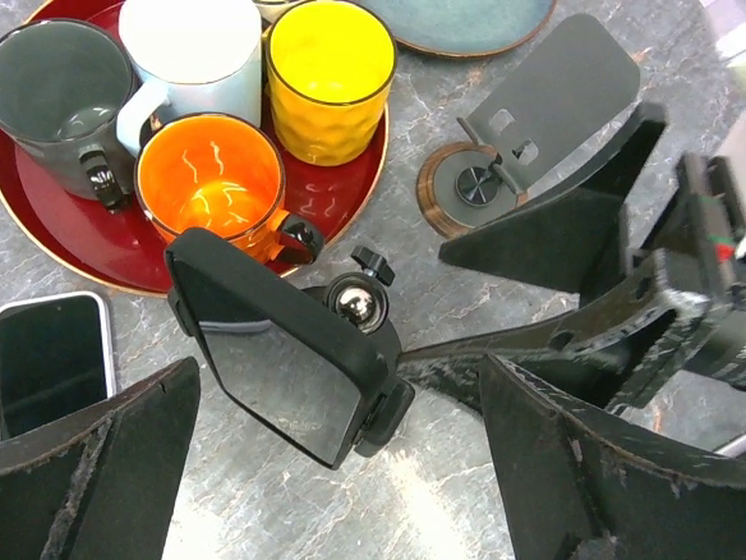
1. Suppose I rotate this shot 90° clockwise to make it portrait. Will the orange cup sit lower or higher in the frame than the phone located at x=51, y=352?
lower
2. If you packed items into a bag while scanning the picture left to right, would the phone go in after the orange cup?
no
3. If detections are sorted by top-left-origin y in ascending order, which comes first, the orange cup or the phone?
the orange cup
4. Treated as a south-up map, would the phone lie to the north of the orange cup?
yes
